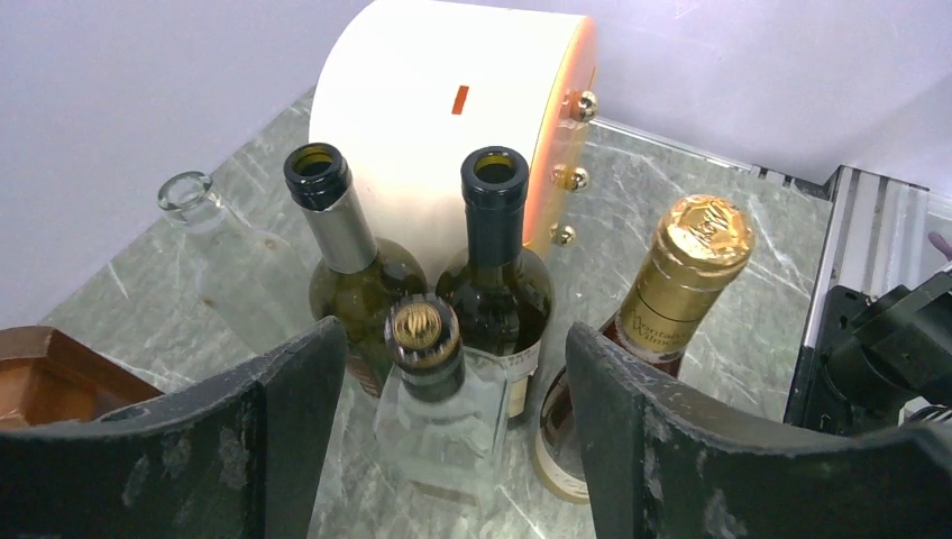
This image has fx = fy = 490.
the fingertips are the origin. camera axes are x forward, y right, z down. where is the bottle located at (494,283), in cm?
10.9, 1.7, -1.2
